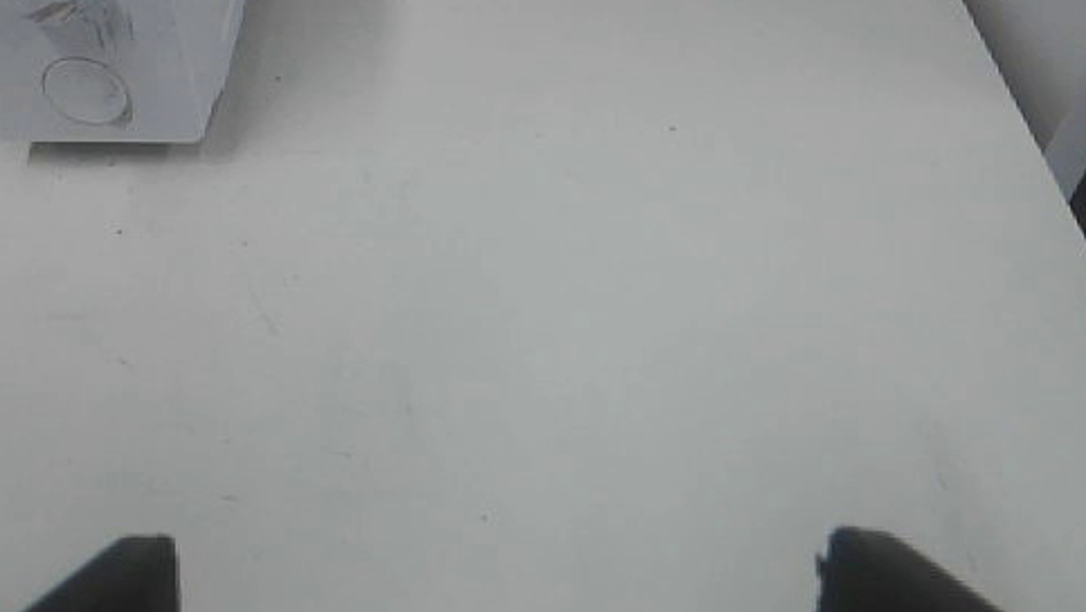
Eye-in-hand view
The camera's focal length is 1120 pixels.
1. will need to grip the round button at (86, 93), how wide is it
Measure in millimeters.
36 mm or so.
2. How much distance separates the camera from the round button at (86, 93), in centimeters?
49.2 cm from the camera.
